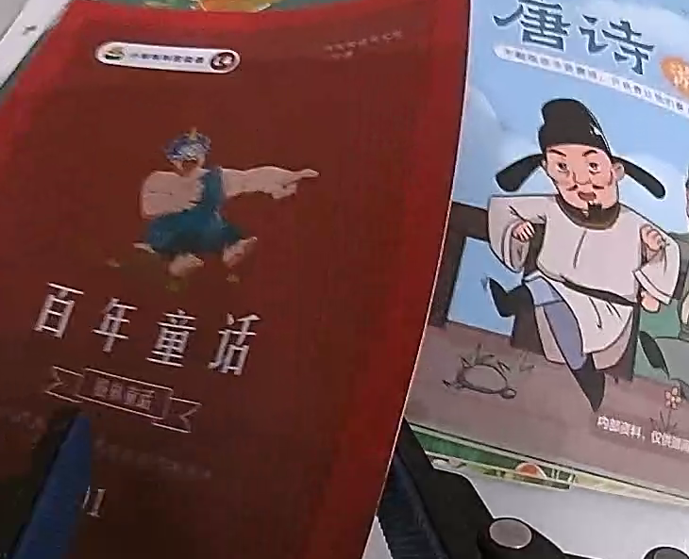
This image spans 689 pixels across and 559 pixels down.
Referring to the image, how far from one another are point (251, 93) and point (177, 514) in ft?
0.430

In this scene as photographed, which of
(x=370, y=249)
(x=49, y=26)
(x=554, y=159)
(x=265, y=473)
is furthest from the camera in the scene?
(x=49, y=26)

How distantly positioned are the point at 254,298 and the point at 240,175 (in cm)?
4.1

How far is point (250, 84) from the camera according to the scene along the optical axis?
18.5cm

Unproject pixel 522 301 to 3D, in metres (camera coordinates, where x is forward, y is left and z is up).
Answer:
(0.152, -0.048, -0.006)

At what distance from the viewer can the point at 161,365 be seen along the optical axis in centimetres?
14.3

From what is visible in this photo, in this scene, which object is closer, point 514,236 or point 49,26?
point 514,236

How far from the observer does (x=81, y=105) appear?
0.616 ft

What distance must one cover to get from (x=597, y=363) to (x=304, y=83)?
0.404 feet

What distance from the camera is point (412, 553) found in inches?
3.53

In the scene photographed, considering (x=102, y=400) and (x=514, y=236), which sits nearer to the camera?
(x=102, y=400)

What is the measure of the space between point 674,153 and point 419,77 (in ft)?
0.305

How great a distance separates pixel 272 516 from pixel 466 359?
0.061 meters

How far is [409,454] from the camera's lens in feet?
0.352

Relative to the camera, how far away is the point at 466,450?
0.144m

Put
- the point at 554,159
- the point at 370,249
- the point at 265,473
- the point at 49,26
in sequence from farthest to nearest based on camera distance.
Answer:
the point at 49,26 > the point at 554,159 > the point at 370,249 > the point at 265,473

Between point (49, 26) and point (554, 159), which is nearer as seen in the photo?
point (554, 159)

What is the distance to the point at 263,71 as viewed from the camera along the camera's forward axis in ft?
0.616

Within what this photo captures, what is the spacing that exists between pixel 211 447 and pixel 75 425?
3.9cm

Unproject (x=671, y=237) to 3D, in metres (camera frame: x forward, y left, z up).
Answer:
(0.160, -0.103, 0.012)

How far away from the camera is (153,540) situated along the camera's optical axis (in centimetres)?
12.1

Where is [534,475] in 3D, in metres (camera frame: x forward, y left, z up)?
(0.144, -0.053, -0.051)

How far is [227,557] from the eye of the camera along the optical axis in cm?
11.8
